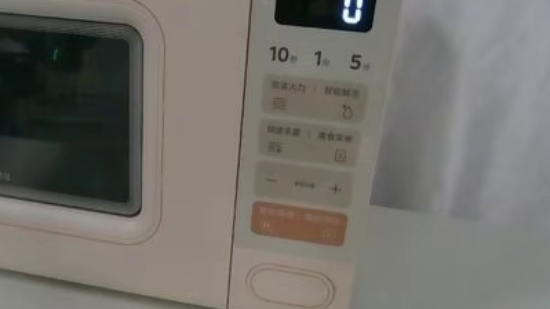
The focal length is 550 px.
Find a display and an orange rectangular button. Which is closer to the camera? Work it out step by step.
Display: pixel (334, 6), depth ≈ 28.8 cm
Orange rectangular button: pixel (276, 220), depth ≈ 34.1 cm
Depths: 28.8 < 34.1
Closer: display
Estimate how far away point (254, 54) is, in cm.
30.7
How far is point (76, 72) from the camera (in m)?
0.338
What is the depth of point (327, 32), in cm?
29.4
